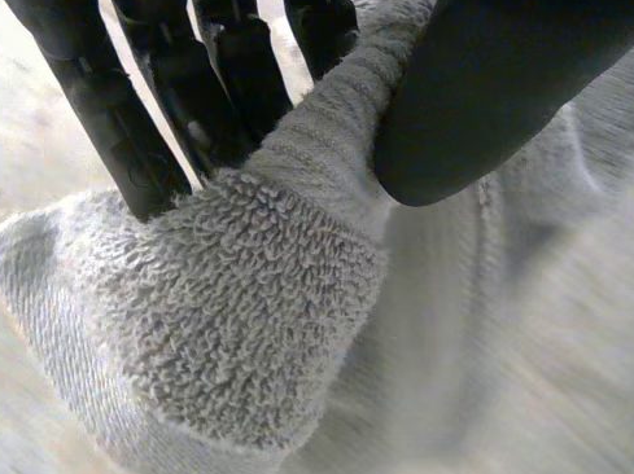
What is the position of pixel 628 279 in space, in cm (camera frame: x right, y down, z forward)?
(34.9, 4.7, 58.5)

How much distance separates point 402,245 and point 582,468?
0.955 ft

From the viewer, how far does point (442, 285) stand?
1.902 ft

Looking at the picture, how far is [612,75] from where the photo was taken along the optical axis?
25.41 inches

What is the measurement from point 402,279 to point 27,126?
49.1cm

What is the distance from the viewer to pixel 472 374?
558 millimetres

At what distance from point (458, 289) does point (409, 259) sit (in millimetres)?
63

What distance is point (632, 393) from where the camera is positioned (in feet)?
1.828

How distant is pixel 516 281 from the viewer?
583 millimetres

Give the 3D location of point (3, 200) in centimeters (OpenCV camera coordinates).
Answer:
(-37.5, -4.4, 58.7)

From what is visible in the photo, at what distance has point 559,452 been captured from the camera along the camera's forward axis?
0.542 metres

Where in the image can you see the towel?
(230, 343)

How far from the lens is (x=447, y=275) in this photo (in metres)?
0.583

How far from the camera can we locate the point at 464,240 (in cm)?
59.2

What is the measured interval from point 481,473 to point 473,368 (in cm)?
10.4
